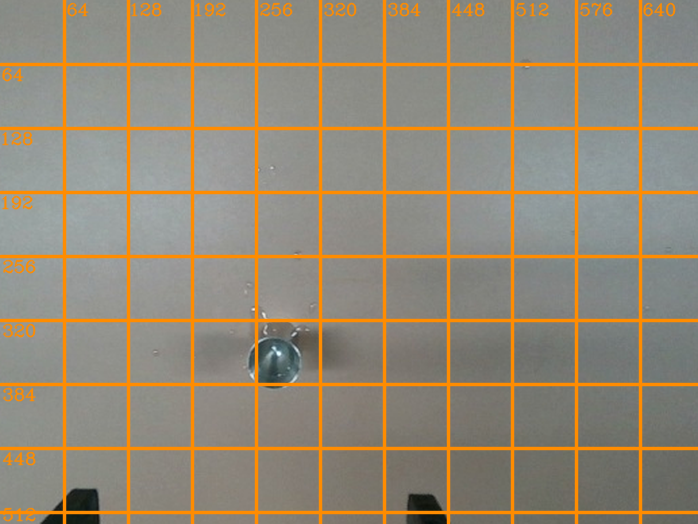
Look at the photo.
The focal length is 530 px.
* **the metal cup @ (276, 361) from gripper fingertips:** 13.5 inches
